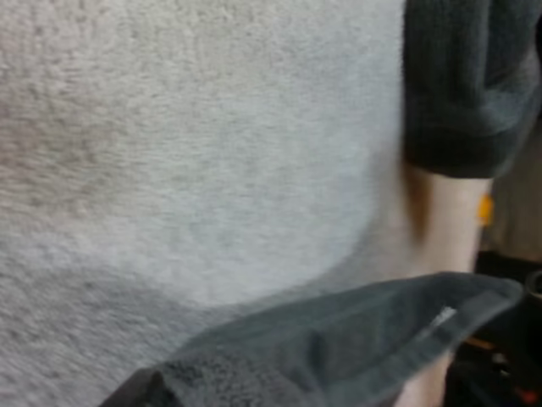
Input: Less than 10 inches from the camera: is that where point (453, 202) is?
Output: No
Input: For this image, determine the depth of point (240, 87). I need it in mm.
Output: 194
